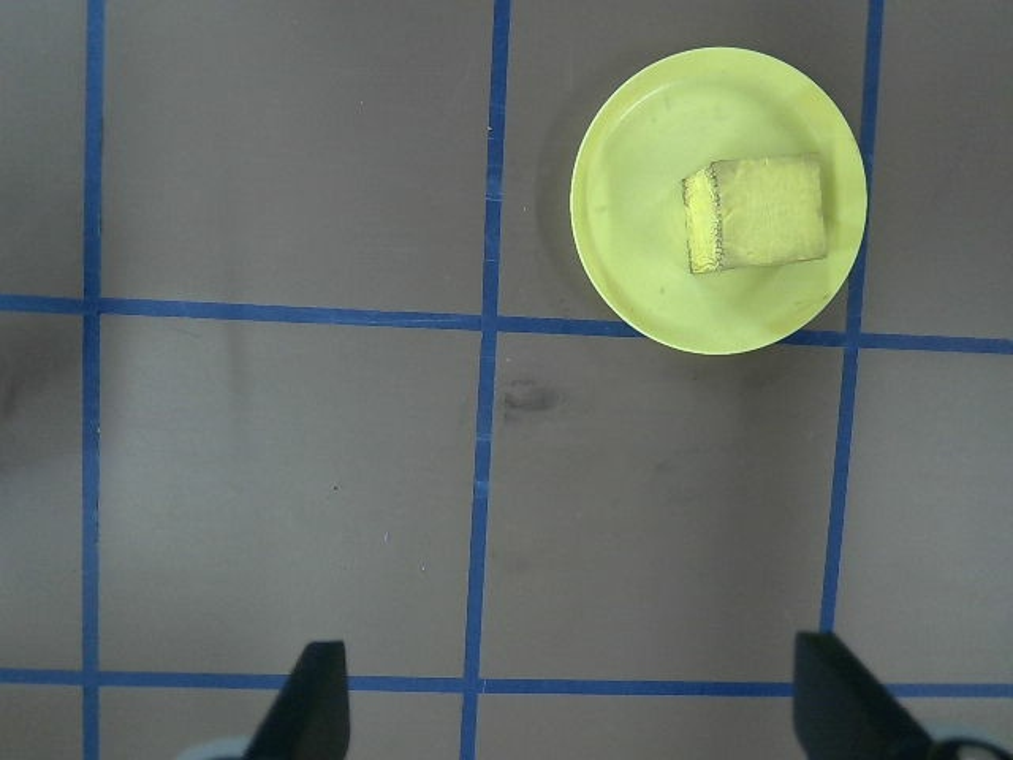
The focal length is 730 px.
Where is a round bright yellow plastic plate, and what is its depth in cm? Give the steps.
Location: (713, 103)
Edge pixels: (612, 94), (824, 306)
Span in pixels = sqrt((824 - 612)^2 + (306 - 94)^2) = 300 px
Real span ≈ 18.4 cm
Depth = focal length * real span / span in pixels = 730 * 18.4 / 300 = 44.8 cm
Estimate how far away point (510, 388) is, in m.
0.468
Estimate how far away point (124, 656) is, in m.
0.469
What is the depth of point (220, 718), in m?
0.476
